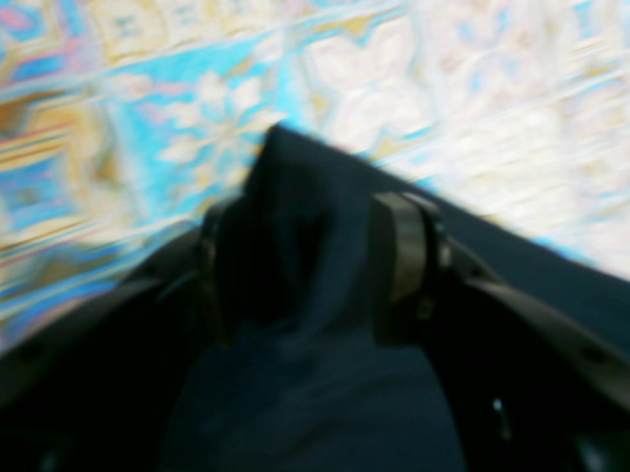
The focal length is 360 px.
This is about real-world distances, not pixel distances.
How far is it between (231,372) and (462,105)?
20.5cm

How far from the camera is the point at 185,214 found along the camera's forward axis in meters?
0.179

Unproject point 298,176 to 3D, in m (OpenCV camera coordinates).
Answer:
(-0.008, -0.030, 0.178)

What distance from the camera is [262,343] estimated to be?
179mm

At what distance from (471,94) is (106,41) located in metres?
0.203

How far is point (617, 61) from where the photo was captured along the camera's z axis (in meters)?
0.258

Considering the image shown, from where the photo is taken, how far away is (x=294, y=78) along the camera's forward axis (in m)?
0.191

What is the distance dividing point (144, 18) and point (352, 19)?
10.7 centimetres

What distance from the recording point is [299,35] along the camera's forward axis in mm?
191

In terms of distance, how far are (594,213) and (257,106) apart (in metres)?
0.252

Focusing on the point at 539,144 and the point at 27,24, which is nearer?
the point at 27,24

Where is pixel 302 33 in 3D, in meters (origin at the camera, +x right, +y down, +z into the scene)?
(-0.007, -0.108, 0.192)

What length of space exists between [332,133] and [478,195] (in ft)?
0.343

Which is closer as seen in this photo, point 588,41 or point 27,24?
point 27,24

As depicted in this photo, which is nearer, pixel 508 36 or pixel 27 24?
pixel 27 24

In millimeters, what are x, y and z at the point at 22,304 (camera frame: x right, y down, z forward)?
(-132, 31, 162)

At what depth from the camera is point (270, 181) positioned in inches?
6.99

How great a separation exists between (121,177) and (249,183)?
0.060m

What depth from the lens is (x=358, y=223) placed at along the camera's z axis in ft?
0.593

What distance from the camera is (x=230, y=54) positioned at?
0.182m

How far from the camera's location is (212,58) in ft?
0.590
